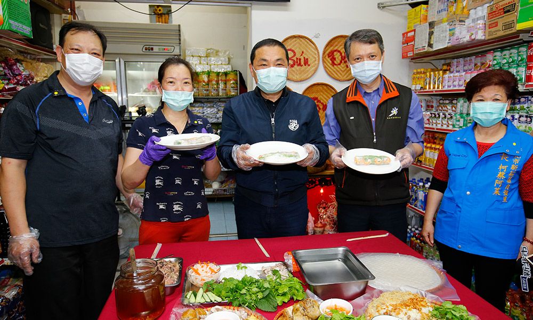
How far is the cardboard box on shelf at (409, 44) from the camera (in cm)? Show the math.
Opposite edges: (408, 30), (407, 58)
Real size: about 35.5 cm
Size in pixels = sqrt((408 - 407)^2 + (58 - 30)^2) = 28 px
Focal length: about 340 px
Depth = focal length * real size / size in pixels = 340 * 35.5 / 28 = 431.1 cm
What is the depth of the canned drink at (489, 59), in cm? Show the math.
Opposite edges: (490, 51), (488, 69)
Real size: about 17.1 cm
Size in pixels = sqrt((490 - 488)^2 + (69 - 51)^2) = 18 px
Depth = focal length * real size / size in pixels = 340 * 17.1 / 18 = 323.0 cm
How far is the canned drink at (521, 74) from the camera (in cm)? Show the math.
Opposite edges: (521, 64), (519, 84)
Real size: about 16.6 cm
Size in pixels = sqrt((521 - 519)^2 + (84 - 64)^2) = 20 px
Depth = focal length * real size / size in pixels = 340 * 16.6 / 20 = 282.2 cm
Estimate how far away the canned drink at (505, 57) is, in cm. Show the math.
Opposite edges: (507, 48), (505, 69)
Real size: about 18.9 cm
Size in pixels = sqrt((507 - 505)^2 + (69 - 48)^2) = 21 px
Depth = focal length * real size / size in pixels = 340 * 18.9 / 21 = 306.0 cm
